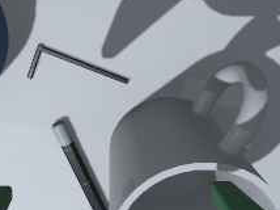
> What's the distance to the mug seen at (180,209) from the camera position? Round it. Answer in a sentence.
Seen from the camera, the mug seen at (180,209) lies at a depth of 8 inches.
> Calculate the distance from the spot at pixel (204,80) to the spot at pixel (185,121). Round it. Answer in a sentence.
The distance separating the spot at pixel (204,80) and the spot at pixel (185,121) is roughly 2 inches.
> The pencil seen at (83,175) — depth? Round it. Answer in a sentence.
From where the picture was taken, the pencil seen at (83,175) is about 8 inches away.
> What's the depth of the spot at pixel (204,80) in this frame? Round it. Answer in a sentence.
Relative to the camera, the spot at pixel (204,80) sits at a depth of 8 inches.
